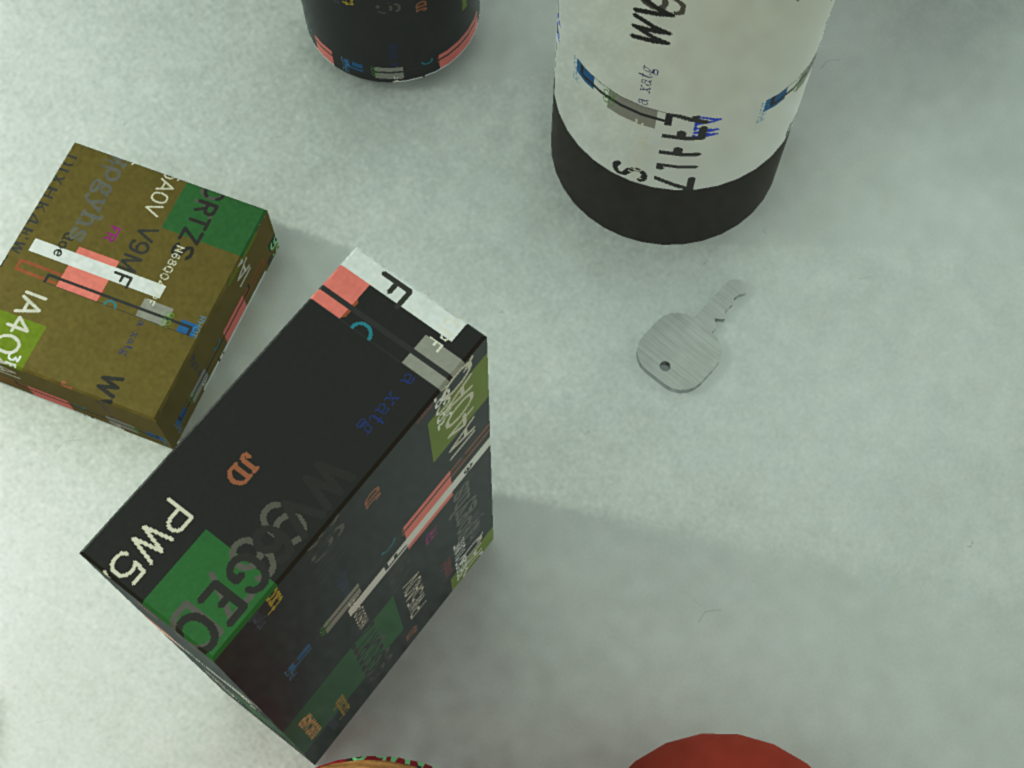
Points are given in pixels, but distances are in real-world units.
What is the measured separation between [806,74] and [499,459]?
0.166 meters

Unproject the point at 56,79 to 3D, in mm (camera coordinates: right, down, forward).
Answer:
(-180, -120, 543)

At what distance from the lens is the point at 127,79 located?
543mm

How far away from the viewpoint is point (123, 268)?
18.83 inches

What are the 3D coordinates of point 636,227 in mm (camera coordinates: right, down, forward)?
(46, -58, 507)

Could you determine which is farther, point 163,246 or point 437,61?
point 437,61

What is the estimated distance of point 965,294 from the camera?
1.665ft

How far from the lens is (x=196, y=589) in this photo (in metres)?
0.294

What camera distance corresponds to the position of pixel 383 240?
51.5cm

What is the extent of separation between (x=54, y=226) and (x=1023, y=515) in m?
0.353

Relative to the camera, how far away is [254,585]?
294 mm

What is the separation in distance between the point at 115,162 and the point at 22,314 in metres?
0.066

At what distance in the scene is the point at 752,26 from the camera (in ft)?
1.301

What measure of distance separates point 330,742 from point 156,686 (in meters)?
0.061

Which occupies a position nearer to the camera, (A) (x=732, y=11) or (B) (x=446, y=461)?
(B) (x=446, y=461)

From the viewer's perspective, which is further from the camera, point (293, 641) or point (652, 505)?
point (652, 505)

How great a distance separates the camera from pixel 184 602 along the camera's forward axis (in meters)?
0.293
